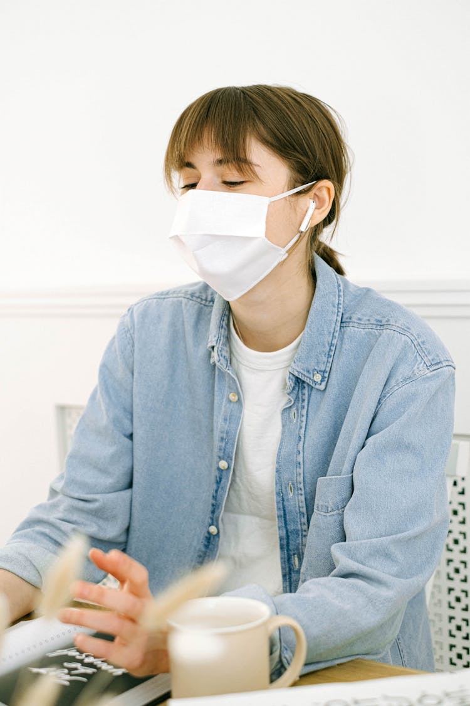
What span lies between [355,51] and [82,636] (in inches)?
51.3

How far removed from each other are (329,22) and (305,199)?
584 mm

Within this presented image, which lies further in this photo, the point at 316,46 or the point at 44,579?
the point at 316,46

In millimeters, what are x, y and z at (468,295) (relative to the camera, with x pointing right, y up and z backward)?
(450, 111, -1410)

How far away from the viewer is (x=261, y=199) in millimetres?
1113

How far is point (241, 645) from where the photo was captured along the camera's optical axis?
20.1 inches

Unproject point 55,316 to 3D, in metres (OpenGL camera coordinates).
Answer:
(-0.47, 0.10, -1.92)

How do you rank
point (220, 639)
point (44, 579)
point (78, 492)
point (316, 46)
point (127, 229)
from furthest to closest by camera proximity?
point (127, 229) > point (316, 46) > point (78, 492) > point (44, 579) > point (220, 639)

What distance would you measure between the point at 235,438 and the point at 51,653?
1.59 feet

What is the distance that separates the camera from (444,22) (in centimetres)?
142

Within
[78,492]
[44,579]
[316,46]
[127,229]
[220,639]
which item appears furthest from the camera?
[127,229]

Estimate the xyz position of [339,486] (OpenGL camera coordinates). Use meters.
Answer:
(0.14, -0.18, -0.99)

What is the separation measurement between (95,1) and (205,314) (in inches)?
40.8

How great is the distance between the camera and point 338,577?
842mm

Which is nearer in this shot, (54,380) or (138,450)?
(138,450)

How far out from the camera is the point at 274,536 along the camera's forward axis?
114 cm

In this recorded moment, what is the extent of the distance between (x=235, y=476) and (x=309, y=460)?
15cm

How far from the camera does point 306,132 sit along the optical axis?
1.13 metres

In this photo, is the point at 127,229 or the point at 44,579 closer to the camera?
the point at 44,579

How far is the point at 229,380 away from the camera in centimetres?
117

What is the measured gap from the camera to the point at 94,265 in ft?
6.24

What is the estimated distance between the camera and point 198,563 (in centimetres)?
117

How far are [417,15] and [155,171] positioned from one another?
2.25 ft
